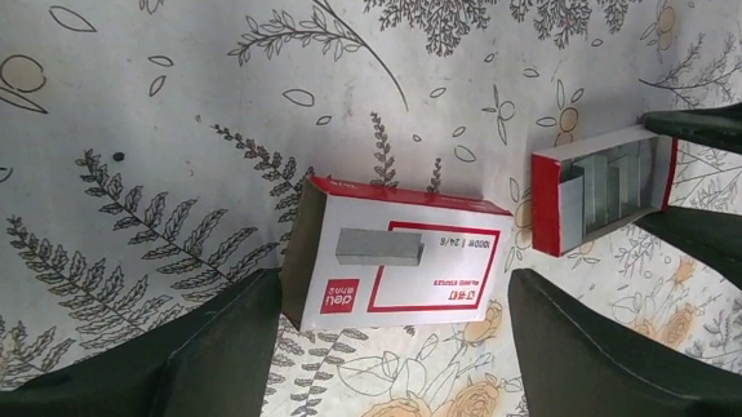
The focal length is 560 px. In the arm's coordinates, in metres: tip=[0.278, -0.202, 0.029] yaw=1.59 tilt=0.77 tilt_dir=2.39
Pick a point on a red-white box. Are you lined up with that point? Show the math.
Red-white box: at (422, 284)
Spot straight below the gripper: (387, 267)
Offset right in the image ~ 0.012 m
Offset up in the image ~ -0.008 m
Image right, in the arm's axes = (cos(yaw), sin(yaw)) = (cos(1.59), sin(1.59)) = (-0.019, 1.000)
Image up, in the arm's axes = (-sin(yaw), cos(yaw)) = (-1.000, -0.019)
Move = offset right * image right + offset up * image up = 0.012 * (-0.019, 1.000) + (-0.008) * (-1.000, -0.019) = (0.008, 0.012) m
New position = tip + move = (0.278, -0.202) + (0.008, 0.012) = (0.286, -0.190) m
Distance to move = sqrt(0.008**2 + 0.012**2) = 0.014 m
Lined up (within 0.02 m)? 0.014 < 0.02, so yes
